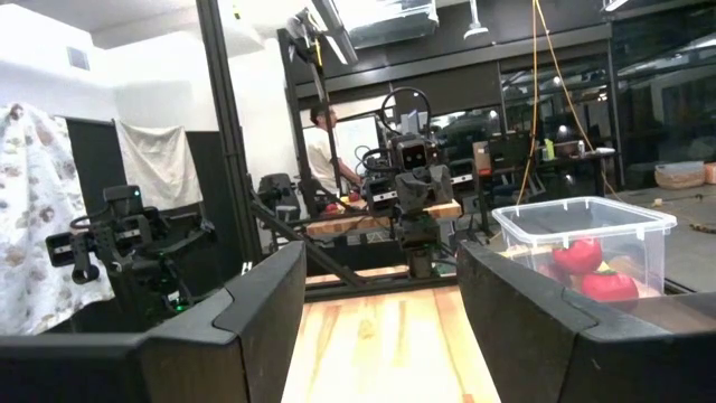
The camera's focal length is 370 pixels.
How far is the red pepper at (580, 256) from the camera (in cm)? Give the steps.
Real size ≈ 5.8 cm
Edges: (553, 256), (601, 256)
Size in pixels = 601 - 553 = 48 px
Depth = focal length · real size / size in pixels = 370 · 5.8 / 48 = 44.7 cm
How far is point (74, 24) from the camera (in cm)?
362.8
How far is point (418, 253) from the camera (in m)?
0.769
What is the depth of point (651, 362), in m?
0.047
